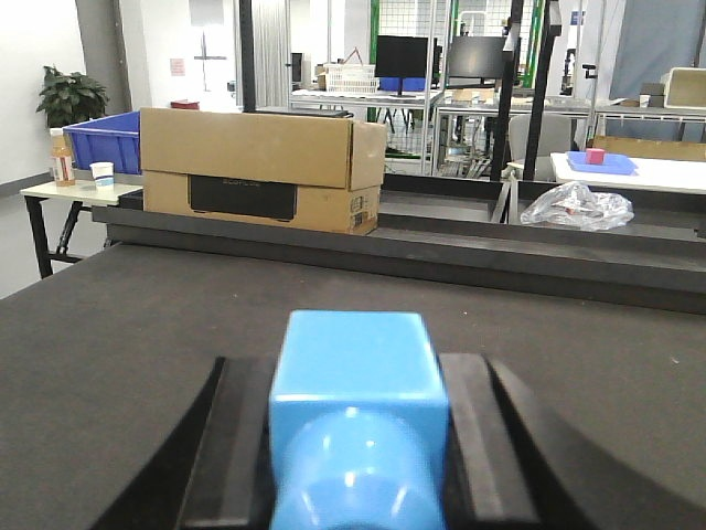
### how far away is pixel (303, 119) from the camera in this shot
1006 mm.

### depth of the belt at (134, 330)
841 mm.

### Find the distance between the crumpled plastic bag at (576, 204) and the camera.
1577 mm.

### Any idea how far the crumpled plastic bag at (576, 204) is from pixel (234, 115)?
1027 mm.

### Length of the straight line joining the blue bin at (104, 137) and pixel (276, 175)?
999 mm.

